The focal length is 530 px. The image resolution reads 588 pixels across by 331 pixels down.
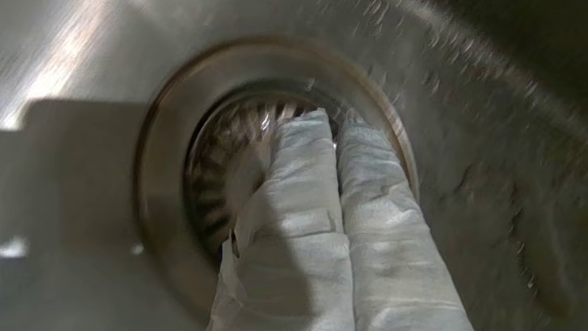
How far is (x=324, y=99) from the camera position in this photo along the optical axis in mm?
213

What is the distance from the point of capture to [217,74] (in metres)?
0.188

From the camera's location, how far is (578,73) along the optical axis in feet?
0.847

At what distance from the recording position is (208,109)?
18.5 centimetres

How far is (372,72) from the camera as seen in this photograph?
230 mm

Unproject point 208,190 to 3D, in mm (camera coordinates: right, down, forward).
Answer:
(-30, 9, 183)

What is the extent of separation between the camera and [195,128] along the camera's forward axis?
0.183 meters

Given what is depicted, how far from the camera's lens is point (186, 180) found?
0.180 metres

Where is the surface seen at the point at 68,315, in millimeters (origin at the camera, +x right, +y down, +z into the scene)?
(-73, 49, 167)

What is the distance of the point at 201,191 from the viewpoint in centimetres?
18.2

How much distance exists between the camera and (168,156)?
0.586 ft
